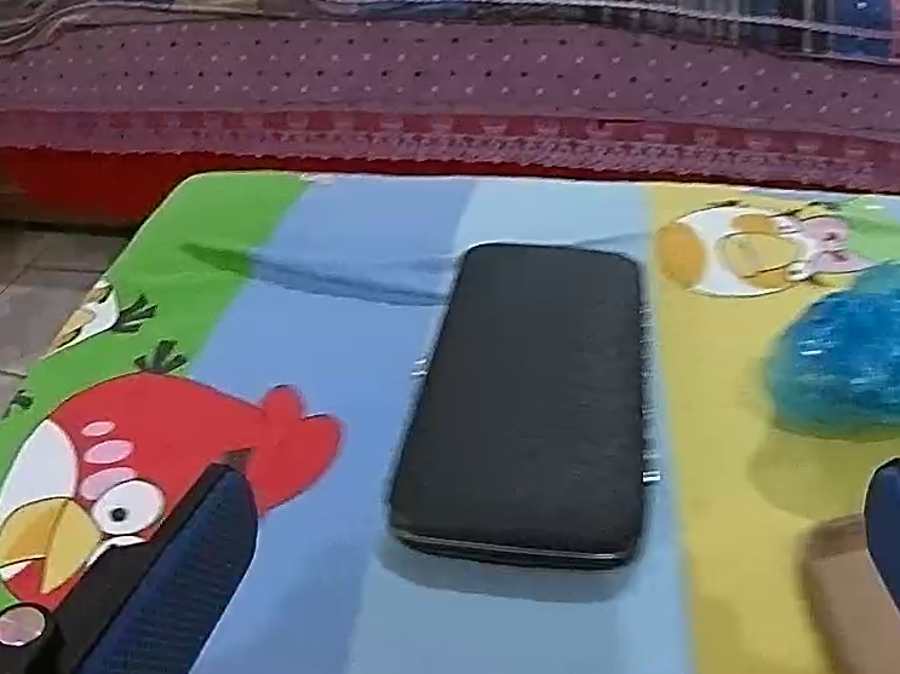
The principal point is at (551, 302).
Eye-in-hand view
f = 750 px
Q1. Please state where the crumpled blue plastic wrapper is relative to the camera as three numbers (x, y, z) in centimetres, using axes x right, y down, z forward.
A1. [10.9, 3.3, 23.7]

